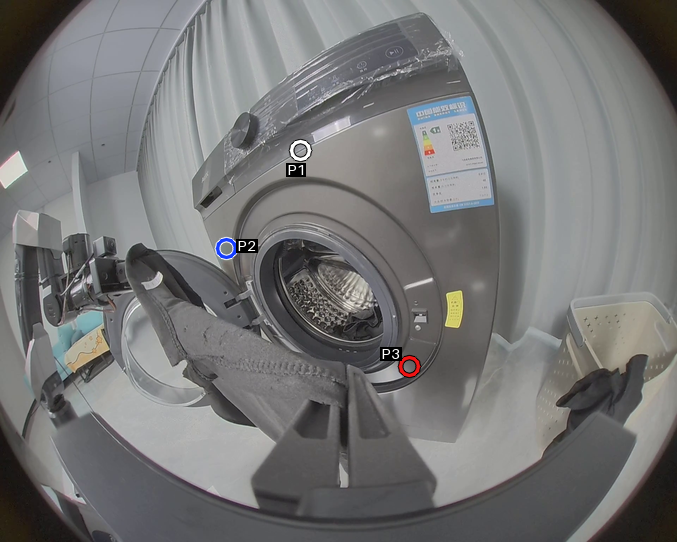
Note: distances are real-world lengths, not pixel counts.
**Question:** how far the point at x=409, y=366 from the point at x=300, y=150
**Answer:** 37.8 centimeters

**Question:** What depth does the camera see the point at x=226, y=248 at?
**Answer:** 40.7 centimeters

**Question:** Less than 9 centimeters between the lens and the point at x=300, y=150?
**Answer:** No

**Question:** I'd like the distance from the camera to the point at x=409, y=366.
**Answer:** 28.7 centimeters

